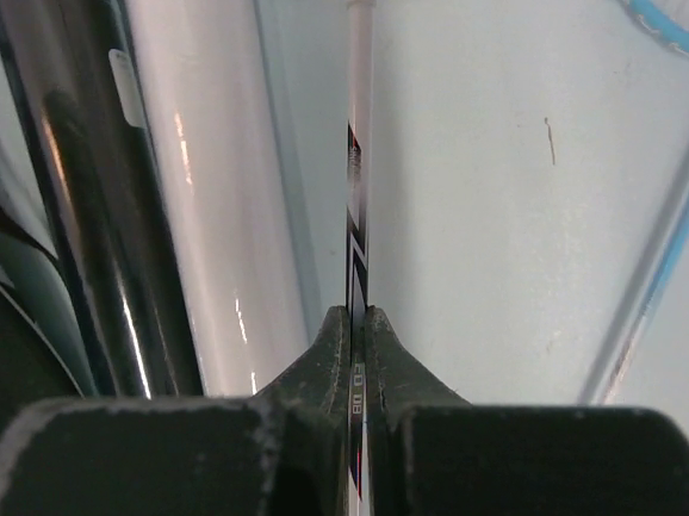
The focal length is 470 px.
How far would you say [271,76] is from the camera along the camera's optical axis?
27.3 cm

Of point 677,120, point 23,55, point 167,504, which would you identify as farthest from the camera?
point 23,55

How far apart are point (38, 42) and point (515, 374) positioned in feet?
1.054

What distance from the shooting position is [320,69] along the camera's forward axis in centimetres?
26.8

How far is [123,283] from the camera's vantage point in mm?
264

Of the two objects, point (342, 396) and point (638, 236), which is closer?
point (342, 396)

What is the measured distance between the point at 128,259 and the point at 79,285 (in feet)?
0.121

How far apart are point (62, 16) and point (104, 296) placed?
151 mm

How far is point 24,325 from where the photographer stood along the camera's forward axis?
329mm

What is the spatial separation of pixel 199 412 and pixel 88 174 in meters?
0.268

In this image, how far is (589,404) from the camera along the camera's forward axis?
26.1 centimetres

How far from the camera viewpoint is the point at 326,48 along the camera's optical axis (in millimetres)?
264

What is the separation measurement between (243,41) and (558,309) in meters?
0.220

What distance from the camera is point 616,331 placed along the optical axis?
0.822 ft

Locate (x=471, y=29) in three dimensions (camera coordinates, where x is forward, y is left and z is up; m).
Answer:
(0.243, -0.067, 0.120)

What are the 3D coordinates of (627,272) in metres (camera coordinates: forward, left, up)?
(0.244, -0.153, -0.008)

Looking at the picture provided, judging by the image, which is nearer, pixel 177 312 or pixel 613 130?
pixel 613 130

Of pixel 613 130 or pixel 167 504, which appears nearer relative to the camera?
pixel 167 504

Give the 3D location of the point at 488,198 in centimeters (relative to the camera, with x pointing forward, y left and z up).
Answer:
(25.7, -8.0, 3.3)

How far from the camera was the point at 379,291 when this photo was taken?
0.282 m

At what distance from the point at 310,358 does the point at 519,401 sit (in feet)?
0.705

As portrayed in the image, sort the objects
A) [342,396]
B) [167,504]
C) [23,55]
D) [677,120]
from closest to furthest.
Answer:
[167,504] → [342,396] → [677,120] → [23,55]

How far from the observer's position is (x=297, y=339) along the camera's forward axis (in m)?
0.263
